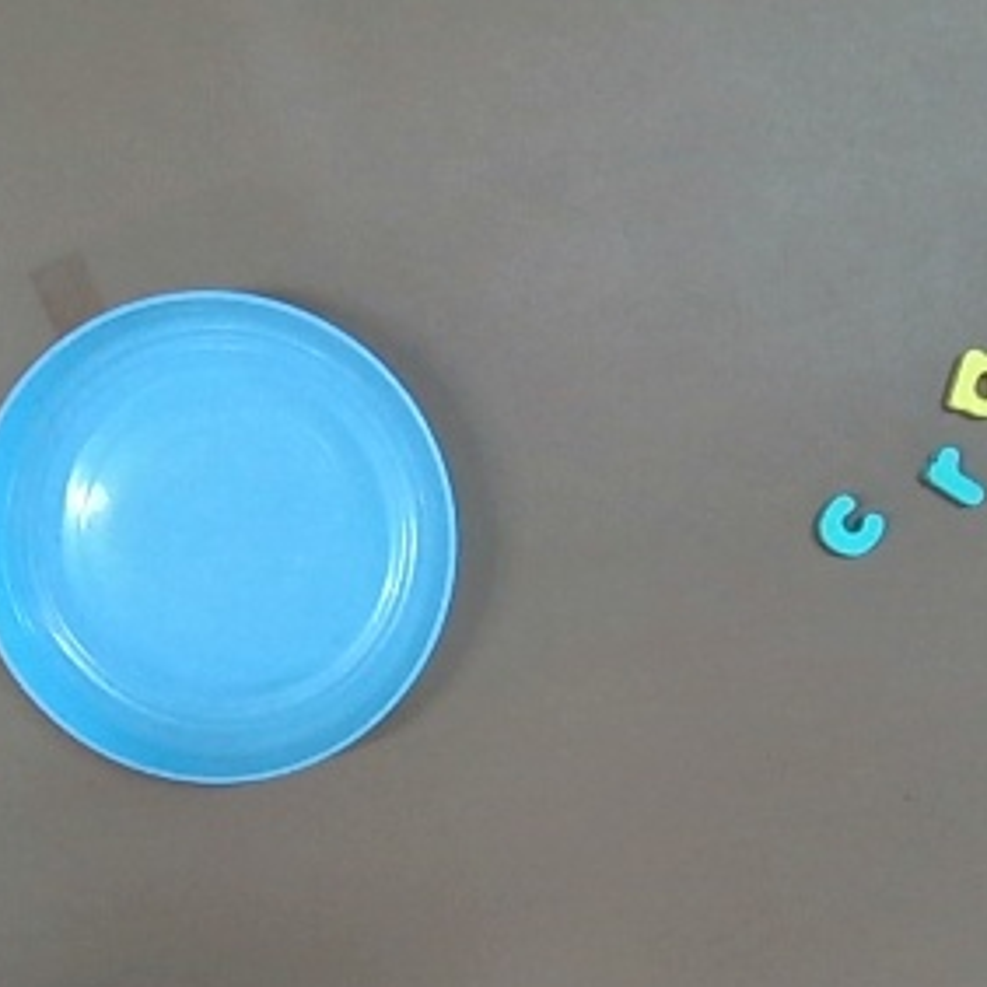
> In this image, is the blue plate at column 215, row 526 narrower than 10 centimeters? (Y/N)
N.
